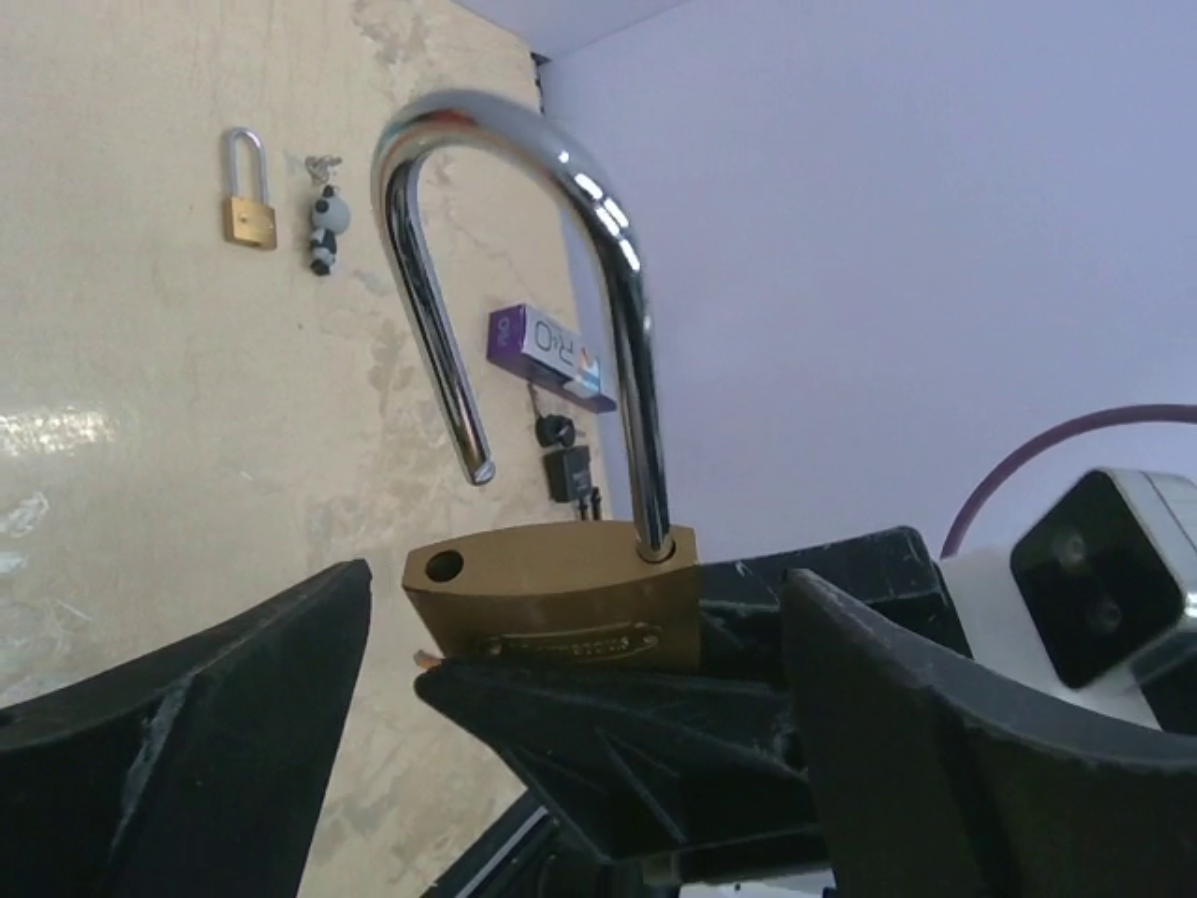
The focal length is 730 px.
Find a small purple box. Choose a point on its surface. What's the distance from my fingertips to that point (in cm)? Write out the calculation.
Where the fingertips would meet: at (569, 575), depth ≈ 14.8 cm
Small purple box: at (530, 345), depth ≈ 63.8 cm
Forward = object depth - fingertip depth = 63.8 - 14.8 = 49.0 cm
Right of the fingertips ≈ -6.2 cm
Down from the fingertips ≈ -12.0 cm
Distance = √(forward² + right² + down²) = √(49.0² + (-6.2)² + (-12.0)²) = 50.8 cm
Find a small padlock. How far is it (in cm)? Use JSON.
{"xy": [247, 216], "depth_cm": 44.4}
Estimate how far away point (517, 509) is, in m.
0.666
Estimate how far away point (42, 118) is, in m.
0.360
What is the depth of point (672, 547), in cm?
13.8
